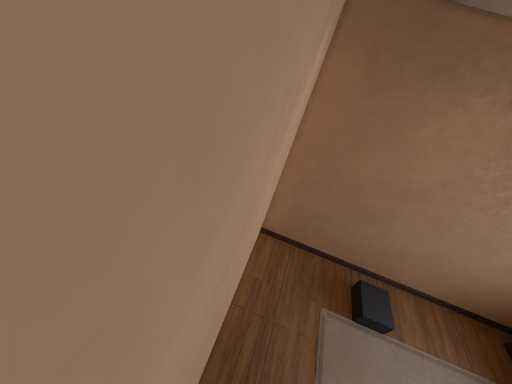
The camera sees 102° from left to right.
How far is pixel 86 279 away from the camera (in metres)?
0.063

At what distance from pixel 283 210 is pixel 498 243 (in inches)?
82.36

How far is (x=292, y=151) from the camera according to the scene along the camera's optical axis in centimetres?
209.9

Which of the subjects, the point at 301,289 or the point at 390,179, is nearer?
the point at 390,179

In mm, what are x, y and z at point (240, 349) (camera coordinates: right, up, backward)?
(-143, -1458, -1928)

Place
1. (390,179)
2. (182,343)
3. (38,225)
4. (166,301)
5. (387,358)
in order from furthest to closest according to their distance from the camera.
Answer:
(387,358)
(390,179)
(182,343)
(166,301)
(38,225)

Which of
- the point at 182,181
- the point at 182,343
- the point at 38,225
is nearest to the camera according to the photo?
the point at 38,225

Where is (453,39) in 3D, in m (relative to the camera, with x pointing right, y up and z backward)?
(1.239, 0.957, -1.306)

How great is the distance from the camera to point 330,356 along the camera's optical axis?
2021mm

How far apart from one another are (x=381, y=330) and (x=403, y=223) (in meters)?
1.174

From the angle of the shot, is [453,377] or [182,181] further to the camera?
[453,377]

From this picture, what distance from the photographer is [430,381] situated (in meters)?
2.046

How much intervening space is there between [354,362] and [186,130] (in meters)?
2.754

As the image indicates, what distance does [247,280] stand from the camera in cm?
241.7

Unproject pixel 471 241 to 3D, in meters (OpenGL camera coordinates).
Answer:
(2.145, -0.493, -2.073)

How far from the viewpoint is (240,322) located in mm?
2088

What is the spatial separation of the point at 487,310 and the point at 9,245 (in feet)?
13.361

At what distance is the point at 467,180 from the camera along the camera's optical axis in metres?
1.757

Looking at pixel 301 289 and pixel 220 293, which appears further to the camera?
pixel 301 289

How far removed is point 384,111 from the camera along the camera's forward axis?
1649 millimetres

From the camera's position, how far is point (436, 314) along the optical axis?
8.570 feet

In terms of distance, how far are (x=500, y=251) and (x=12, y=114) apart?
3.211m

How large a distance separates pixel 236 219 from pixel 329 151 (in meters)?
1.866
